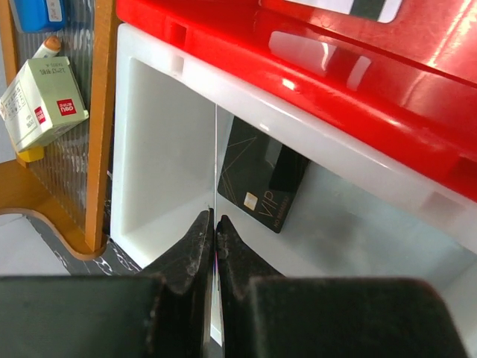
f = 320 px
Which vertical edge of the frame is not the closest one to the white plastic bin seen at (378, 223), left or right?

left

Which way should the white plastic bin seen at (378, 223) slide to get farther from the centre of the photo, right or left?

right

